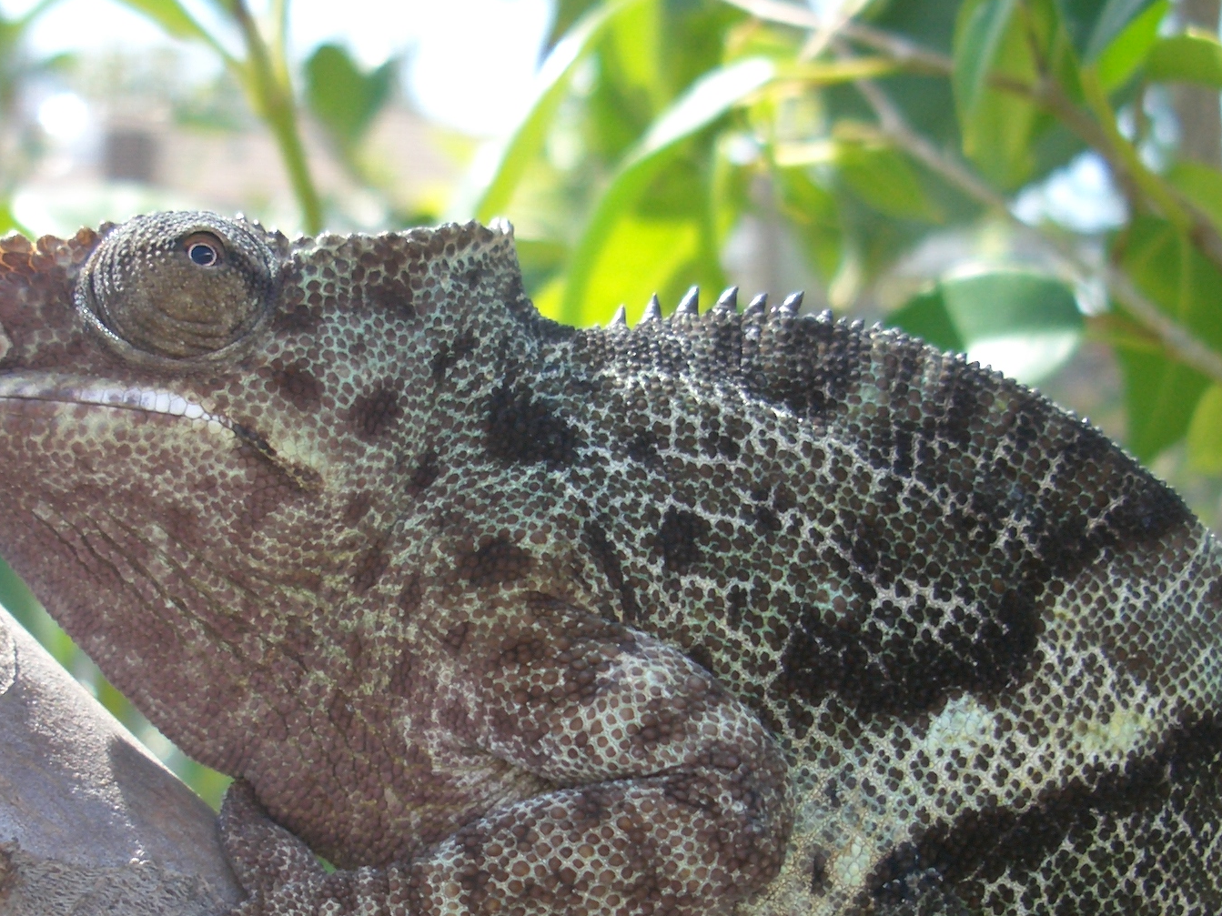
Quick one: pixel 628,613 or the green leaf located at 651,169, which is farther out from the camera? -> The green leaf located at 651,169 is the farther one.
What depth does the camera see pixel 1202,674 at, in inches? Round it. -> 8 in.
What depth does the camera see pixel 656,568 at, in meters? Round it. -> 0.19 m, roughly.
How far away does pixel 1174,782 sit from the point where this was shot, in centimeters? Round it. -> Its depth is about 20 cm.
